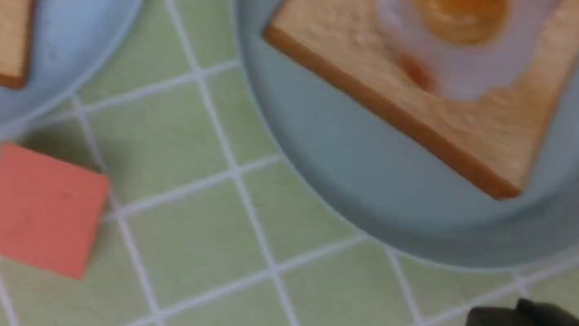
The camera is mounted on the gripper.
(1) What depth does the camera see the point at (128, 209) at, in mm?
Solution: Relative to the camera, the point at (128, 209) sits at a depth of 269 millimeters.
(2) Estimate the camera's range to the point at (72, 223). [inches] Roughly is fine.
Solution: The camera sees the point at (72, 223) at a depth of 9 inches.
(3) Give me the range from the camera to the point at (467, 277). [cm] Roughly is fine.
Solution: Measured from the camera, the point at (467, 277) is 30 centimeters away.
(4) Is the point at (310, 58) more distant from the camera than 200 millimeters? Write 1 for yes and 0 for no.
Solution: 1
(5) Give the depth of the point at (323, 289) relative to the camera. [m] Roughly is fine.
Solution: Looking through the camera, the point at (323, 289) is about 0.28 meters away.
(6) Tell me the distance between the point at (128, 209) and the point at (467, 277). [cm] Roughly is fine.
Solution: Taking depth into account, the point at (128, 209) and the point at (467, 277) are 14 centimeters apart.
